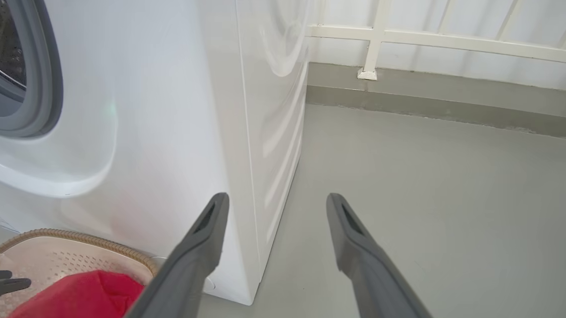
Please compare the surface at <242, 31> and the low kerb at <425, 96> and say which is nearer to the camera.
The surface at <242, 31>

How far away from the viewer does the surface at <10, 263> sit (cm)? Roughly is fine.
33cm

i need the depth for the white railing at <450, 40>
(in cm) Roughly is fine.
94cm

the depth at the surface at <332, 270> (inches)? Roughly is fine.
19in

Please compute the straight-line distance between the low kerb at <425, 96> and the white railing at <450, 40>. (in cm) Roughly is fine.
21cm

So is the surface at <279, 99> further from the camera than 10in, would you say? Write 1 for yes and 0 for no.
1

